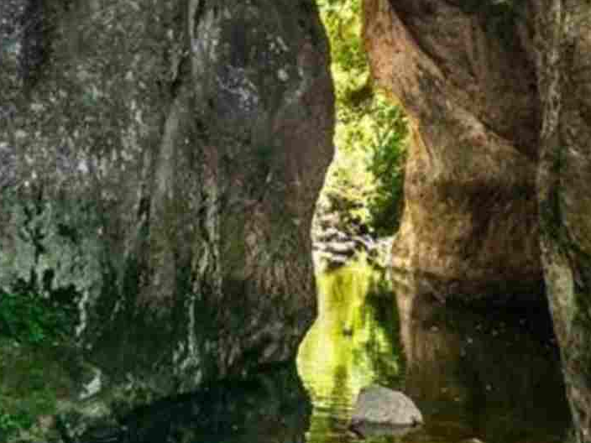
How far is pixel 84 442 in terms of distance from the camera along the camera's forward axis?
37.2 ft

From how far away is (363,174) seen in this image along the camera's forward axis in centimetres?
3999

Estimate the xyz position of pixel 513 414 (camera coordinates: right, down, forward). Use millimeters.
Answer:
(2638, 2333, 13620)

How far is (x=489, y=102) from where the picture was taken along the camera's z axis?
2316cm

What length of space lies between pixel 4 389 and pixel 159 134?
377 cm

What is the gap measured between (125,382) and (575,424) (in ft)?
15.9

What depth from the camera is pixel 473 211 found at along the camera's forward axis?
86.4ft

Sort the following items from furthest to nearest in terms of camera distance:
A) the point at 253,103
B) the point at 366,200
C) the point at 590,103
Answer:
the point at 366,200
the point at 253,103
the point at 590,103

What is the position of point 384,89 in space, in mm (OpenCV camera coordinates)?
(2186, -3263, 27796)

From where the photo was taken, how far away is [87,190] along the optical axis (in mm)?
11925

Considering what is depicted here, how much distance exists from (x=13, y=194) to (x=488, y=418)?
604 cm

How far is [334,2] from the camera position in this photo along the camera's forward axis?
30.2m

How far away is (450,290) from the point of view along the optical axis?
88.5 feet

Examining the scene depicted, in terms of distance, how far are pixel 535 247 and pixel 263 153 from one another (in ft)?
36.5

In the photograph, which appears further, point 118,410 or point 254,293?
point 254,293

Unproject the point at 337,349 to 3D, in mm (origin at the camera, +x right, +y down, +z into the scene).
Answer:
(709, 2137, 18863)

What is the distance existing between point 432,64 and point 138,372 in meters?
13.2

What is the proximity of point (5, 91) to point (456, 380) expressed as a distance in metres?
7.84

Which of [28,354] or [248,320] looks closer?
[28,354]

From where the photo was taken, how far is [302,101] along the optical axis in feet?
53.6

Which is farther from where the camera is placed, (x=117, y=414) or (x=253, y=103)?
(x=253, y=103)

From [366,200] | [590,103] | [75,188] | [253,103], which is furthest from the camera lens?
[366,200]

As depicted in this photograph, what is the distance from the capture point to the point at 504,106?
22.8 m
